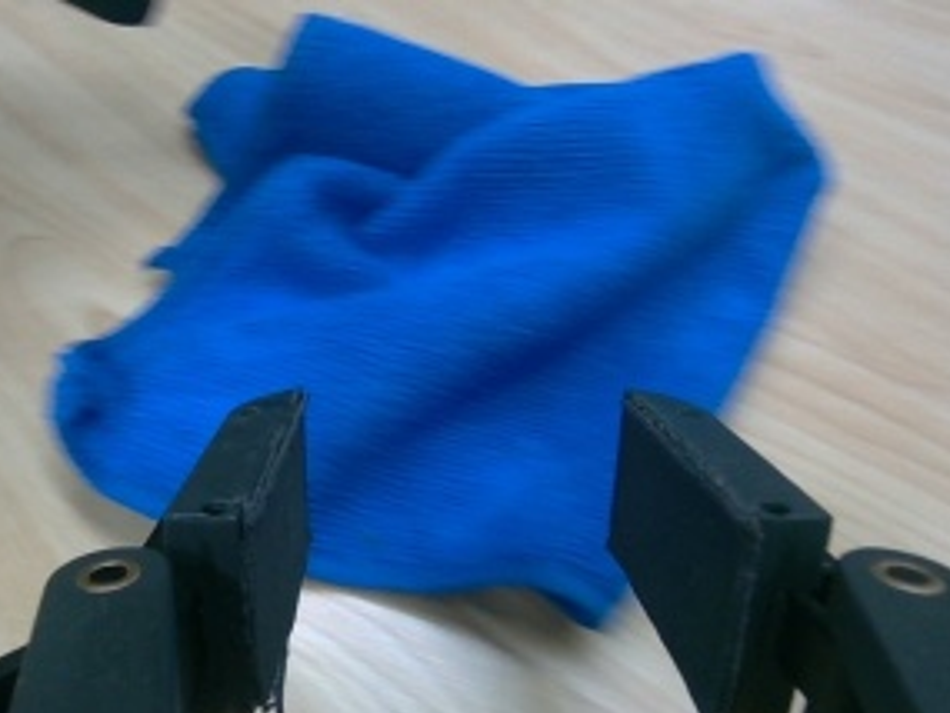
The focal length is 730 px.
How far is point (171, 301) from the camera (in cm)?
18.6
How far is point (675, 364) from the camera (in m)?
0.175
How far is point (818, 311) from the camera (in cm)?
19.7
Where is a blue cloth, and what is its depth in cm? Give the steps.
Pixel: (485, 251)
Endpoints: (220, 195), (726, 393)
Apparent size = sqrt((726 - 220)**2 + (393 - 195)**2) = 543 px
Physical size ~ 14.8 cm
Depth = focal length * physical size / apparent size = 730 * 14.8 / 543 = 19.9 cm
